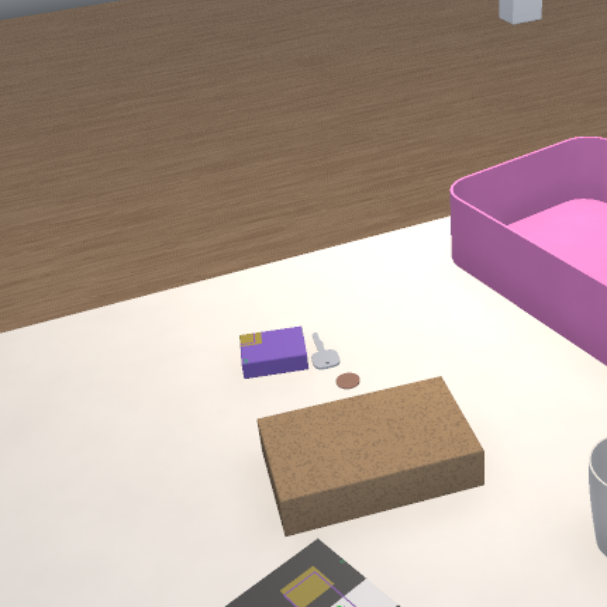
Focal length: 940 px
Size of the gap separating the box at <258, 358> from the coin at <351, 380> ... 32 mm
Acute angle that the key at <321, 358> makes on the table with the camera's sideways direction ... 78 degrees
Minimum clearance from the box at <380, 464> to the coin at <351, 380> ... 56 mm
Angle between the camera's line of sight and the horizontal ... 33 degrees
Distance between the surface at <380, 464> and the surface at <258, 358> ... 208 mm
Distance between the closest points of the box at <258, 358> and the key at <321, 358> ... 4 mm
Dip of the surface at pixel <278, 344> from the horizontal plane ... 0 degrees
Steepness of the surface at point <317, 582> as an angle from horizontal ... 0 degrees
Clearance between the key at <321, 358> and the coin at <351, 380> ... 16 mm
